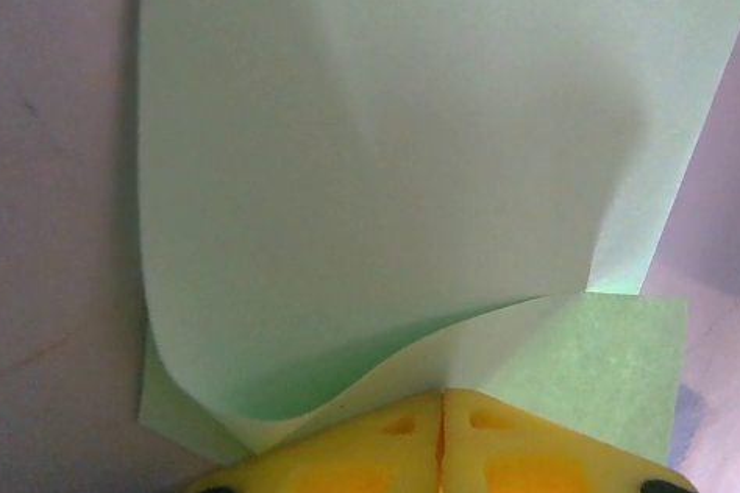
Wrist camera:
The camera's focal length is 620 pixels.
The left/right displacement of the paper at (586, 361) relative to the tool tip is 0.03 meters right.
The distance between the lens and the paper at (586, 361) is 0.11 meters.
